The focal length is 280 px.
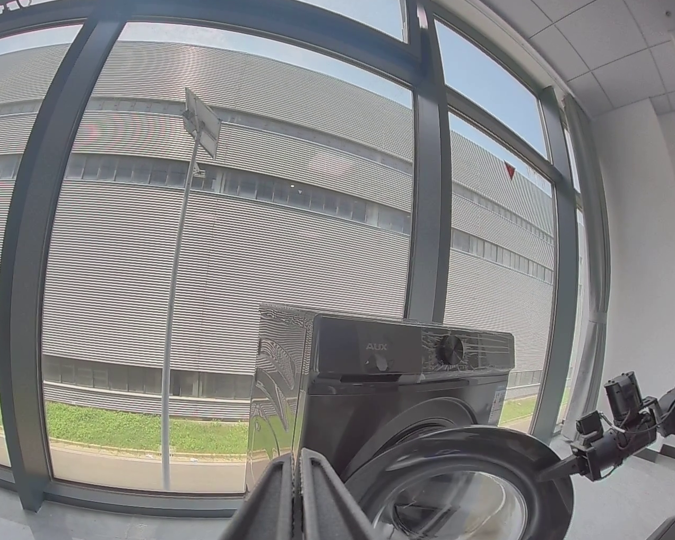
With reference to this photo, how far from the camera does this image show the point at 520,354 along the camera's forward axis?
63.50 inches

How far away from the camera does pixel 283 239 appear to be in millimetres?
1007

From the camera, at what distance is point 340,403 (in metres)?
0.42

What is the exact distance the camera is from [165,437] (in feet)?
2.45

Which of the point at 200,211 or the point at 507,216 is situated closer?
the point at 200,211

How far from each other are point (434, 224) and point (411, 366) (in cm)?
82.0

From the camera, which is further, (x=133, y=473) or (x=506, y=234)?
(x=506, y=234)

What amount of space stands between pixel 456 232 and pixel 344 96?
835 mm

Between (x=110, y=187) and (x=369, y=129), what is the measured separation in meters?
1.10

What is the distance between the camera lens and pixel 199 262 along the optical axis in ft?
2.84

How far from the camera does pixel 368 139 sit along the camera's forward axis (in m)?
1.23

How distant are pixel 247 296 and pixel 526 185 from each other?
202.5 cm

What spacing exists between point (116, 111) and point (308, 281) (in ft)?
3.30

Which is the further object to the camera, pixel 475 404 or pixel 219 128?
pixel 219 128

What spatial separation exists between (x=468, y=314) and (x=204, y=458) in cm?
136.9

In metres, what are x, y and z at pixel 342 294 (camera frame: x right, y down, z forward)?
(0.019, 0.095, 1.088)

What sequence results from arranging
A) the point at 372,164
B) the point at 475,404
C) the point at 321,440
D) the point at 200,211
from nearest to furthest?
1. the point at 321,440
2. the point at 475,404
3. the point at 200,211
4. the point at 372,164

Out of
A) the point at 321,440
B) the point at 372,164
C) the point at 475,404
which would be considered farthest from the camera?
the point at 372,164

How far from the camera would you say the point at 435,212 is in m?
1.17

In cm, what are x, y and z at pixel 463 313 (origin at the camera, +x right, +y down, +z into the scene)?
(63.3, 20.3, 133.2)

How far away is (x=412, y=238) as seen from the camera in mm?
1261

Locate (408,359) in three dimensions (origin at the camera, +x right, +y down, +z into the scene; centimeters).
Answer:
(13.2, 15.9, 48.4)

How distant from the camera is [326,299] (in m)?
1.05
